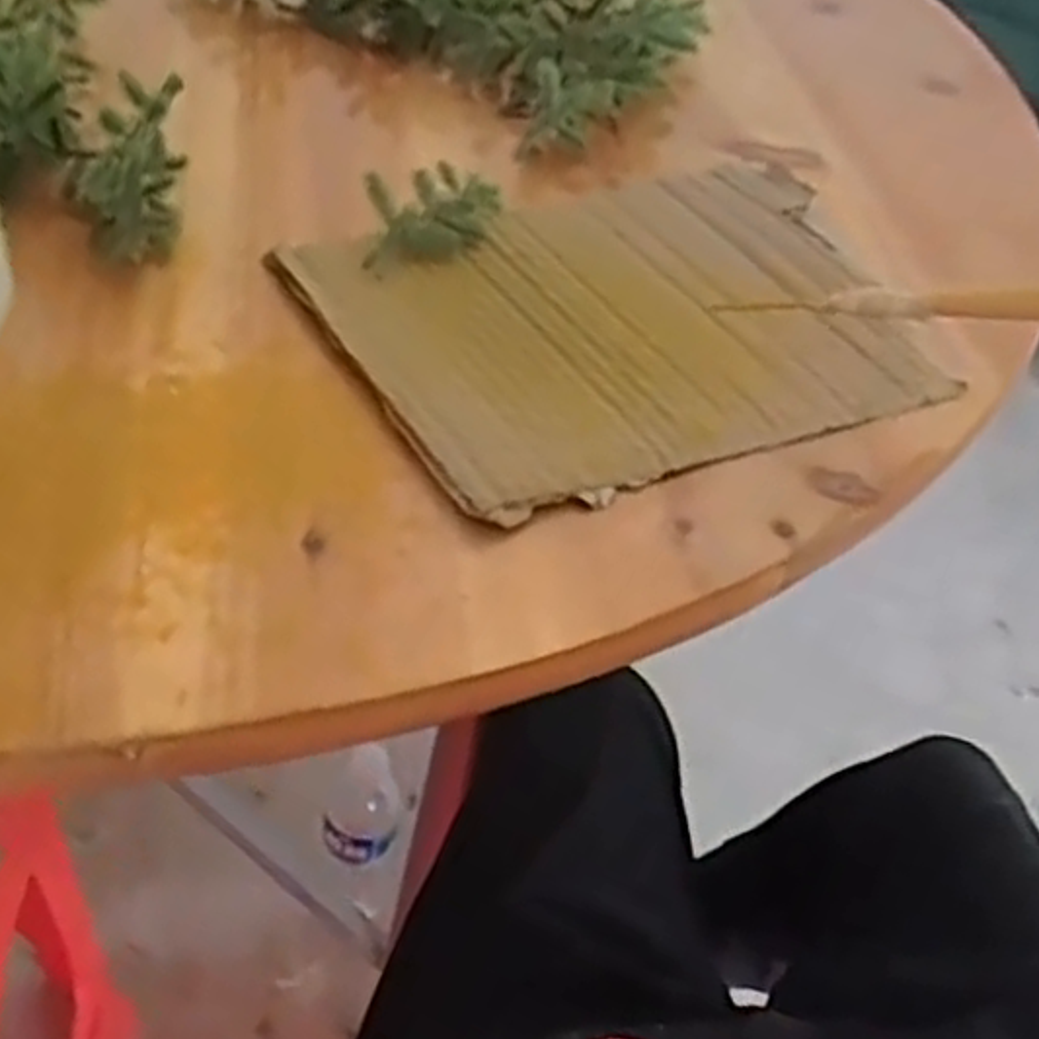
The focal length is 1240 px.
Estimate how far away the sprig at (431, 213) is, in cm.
52.0
